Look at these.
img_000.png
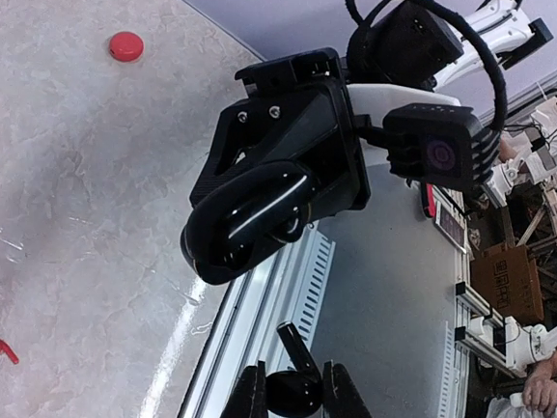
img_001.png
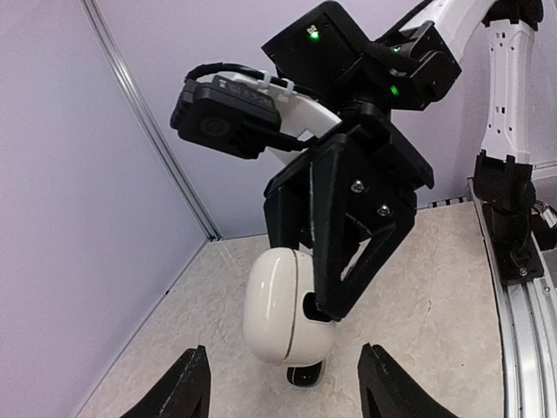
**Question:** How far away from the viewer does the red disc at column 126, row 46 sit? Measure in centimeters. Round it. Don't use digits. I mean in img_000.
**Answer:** Thirty-nine centimetres.

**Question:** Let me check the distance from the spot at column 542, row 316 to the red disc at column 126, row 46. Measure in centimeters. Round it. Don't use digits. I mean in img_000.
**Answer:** Three hundred five centimetres.

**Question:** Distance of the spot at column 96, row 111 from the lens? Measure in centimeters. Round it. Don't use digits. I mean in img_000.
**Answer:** Thirty-five centimetres.

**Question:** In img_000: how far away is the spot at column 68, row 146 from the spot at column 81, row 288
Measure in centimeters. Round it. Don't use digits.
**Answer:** Fifteen centimetres.

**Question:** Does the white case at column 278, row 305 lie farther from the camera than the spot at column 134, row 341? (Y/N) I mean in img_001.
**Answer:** N.

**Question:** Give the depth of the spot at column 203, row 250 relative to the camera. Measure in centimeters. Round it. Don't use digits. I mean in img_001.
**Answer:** Eighty-five centimetres.

